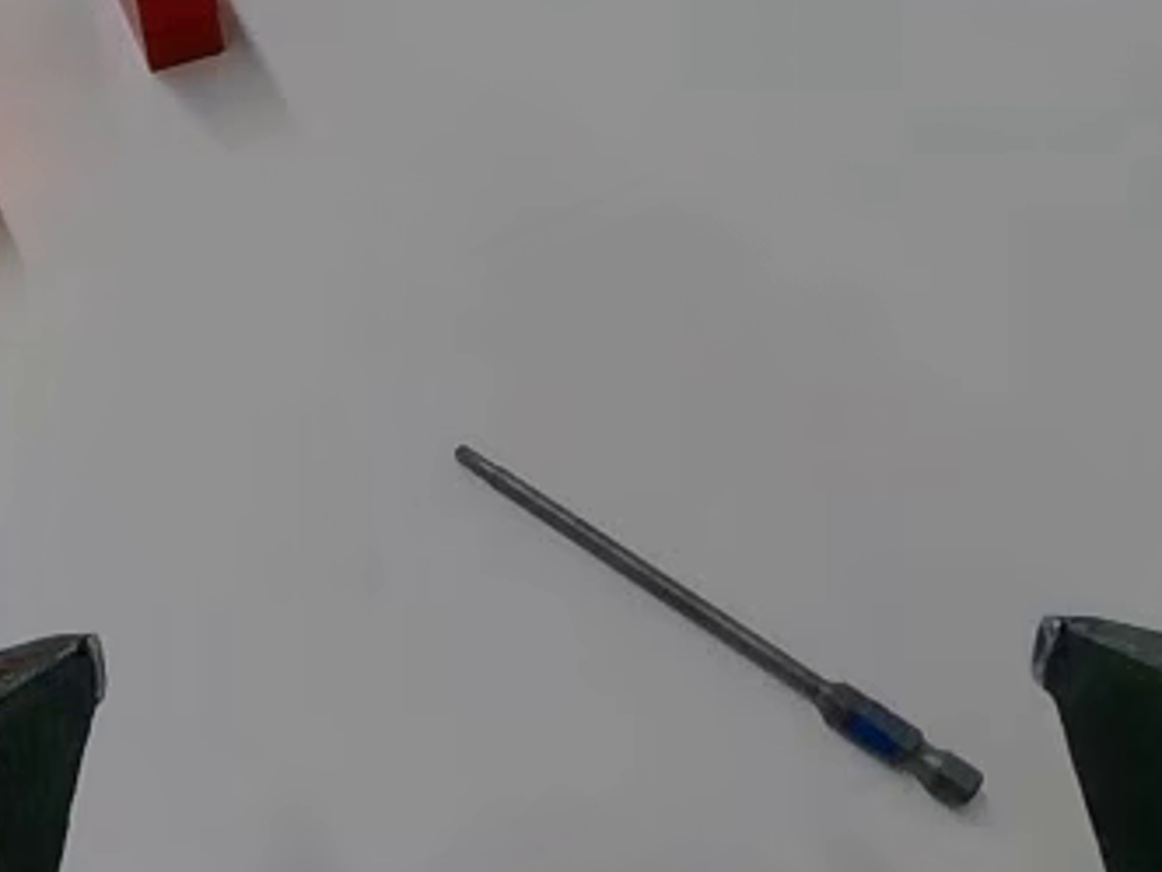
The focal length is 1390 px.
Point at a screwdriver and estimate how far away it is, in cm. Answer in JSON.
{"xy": [862, 719], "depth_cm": 21.1}
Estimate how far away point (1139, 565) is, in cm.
22.7
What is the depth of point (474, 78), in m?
0.263
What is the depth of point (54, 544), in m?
0.221
